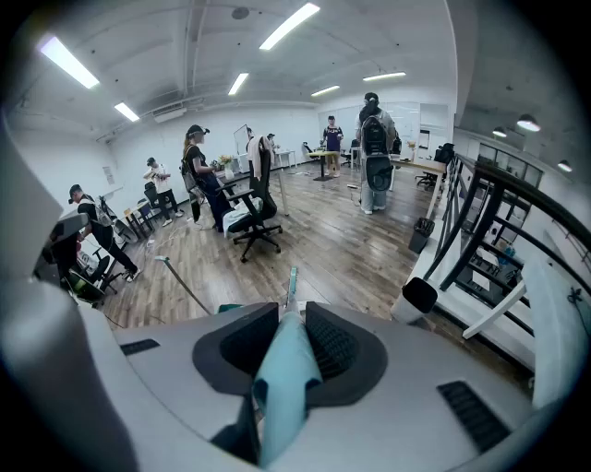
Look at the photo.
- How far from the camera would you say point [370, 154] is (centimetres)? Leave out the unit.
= 144.4
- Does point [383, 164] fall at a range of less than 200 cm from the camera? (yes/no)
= yes
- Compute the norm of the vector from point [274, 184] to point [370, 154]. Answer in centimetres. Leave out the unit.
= 290.2
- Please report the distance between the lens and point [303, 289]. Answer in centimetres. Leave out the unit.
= 112.9
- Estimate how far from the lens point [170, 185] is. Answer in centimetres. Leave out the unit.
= 355.4
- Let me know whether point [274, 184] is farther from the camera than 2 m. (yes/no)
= yes
